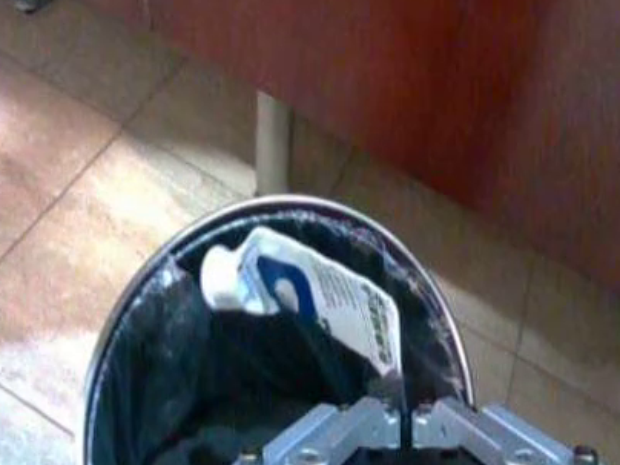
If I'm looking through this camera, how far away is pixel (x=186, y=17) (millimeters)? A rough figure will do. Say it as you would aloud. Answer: Five hundred forty-five millimetres
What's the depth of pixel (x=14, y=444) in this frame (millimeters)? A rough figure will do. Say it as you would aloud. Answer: Five hundred sixty-seven millimetres
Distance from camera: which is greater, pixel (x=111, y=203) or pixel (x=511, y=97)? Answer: Pixel (x=111, y=203)
